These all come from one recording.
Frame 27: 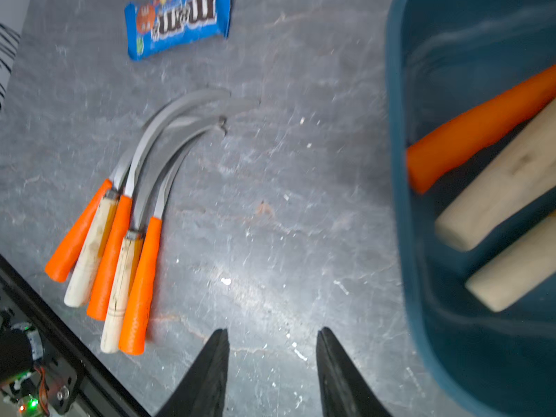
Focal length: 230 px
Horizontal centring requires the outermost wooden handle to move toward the right.
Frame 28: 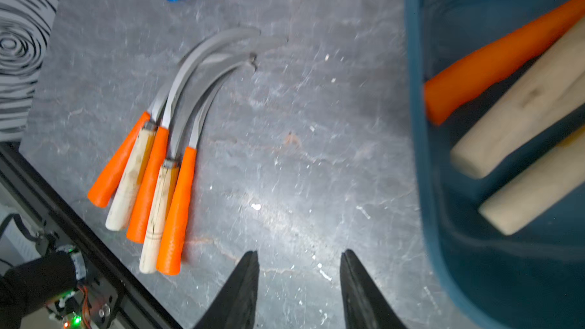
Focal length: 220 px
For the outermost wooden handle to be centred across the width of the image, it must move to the right.
